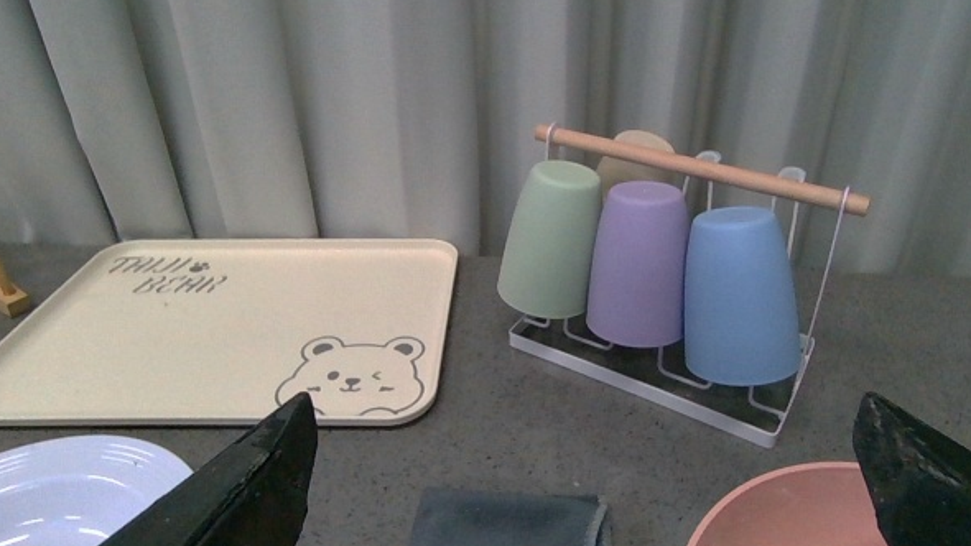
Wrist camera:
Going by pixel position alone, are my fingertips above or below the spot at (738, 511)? above
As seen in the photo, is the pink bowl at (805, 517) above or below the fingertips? below
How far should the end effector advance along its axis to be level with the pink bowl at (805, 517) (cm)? 14.8 centimetres
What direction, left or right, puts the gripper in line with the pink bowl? right
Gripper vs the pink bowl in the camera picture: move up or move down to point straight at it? down
